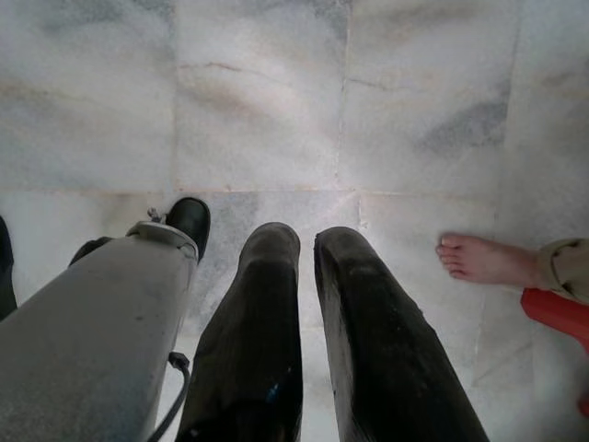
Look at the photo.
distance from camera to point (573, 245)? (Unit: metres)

roughly 0.528 metres

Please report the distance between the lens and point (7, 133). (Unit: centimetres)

roughly 58.7 centimetres

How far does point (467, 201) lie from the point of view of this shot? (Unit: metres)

roughly 0.699 metres

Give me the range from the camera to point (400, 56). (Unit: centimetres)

roughly 65.0 centimetres

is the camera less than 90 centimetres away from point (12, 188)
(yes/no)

yes

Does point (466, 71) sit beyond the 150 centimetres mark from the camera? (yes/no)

no

